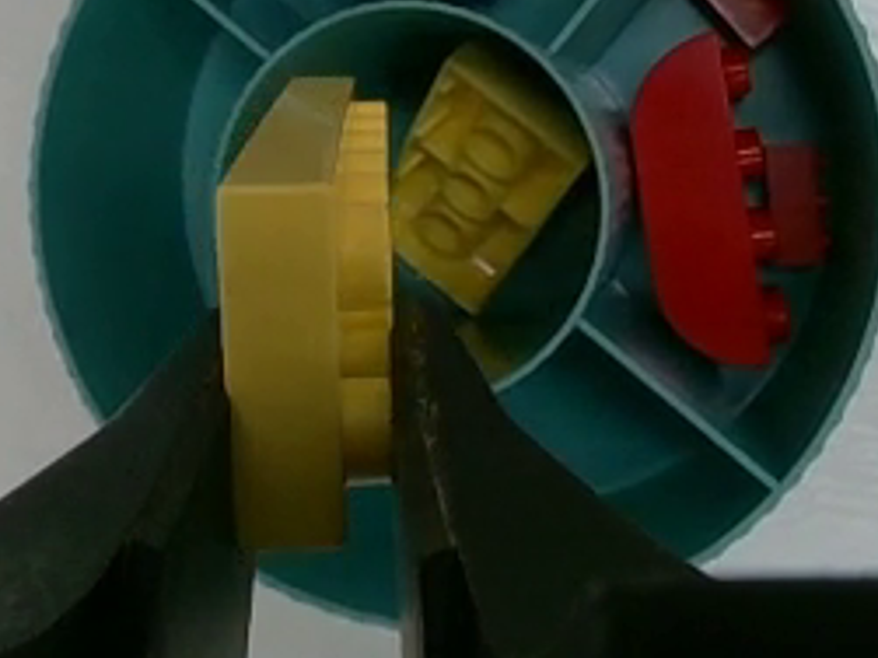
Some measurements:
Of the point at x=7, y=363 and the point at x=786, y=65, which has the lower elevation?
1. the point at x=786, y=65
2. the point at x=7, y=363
2
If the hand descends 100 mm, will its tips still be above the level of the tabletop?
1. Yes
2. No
1
